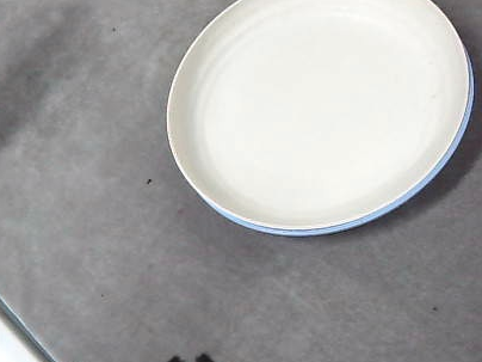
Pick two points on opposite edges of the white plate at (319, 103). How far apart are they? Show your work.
True size ≈ 19.9 cm
Opposite edges: (185, 176), (453, 27)
Size in the image = √((453 − 185)² + (176 − 27)²) = 307 px
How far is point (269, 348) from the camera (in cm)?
34.5
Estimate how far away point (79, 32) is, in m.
0.53
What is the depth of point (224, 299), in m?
0.37
